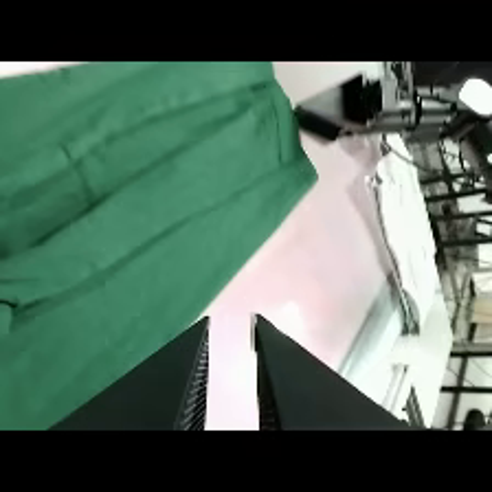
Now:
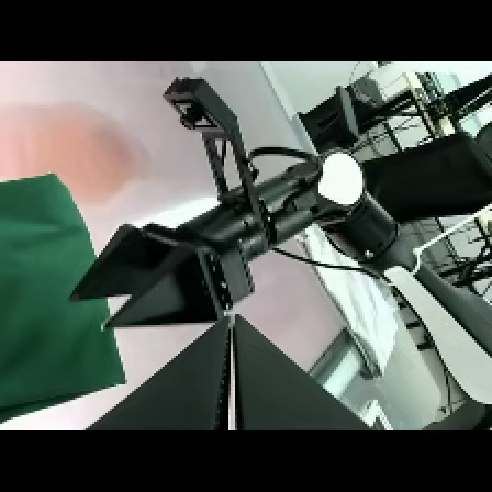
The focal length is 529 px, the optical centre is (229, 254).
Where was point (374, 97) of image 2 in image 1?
out of view
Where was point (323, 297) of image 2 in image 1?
[383, 251]
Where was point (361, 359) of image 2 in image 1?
[403, 317]
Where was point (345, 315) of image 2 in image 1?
[400, 271]
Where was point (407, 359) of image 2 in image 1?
[435, 307]
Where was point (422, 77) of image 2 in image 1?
out of view
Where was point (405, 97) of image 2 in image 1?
out of view
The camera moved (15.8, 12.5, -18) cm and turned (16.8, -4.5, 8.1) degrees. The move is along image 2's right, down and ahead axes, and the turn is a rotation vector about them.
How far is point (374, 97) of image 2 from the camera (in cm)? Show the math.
In image 1: out of view, so can't triangulate
Depth by eye ≈ 288.2 cm
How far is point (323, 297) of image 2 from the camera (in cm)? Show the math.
In image 1: (383, 251)
Lens distortion: small
Without the rotation = (383, 251) rotated by (-16.8, 4.5, -8.1) degrees = (445, 385)
Parallax in x = 445 - 323 = 122 px
Pixels from centre = 445 - 229 = 216 px
Depth = (focal length × move right - pixels from centre × move ahead) / parallax = (529 × 15.8 - 216 × (-18)) / 122 = (8358.2 - (-3888)) / 122 = 12246.2 / 122 = 100.4 cm
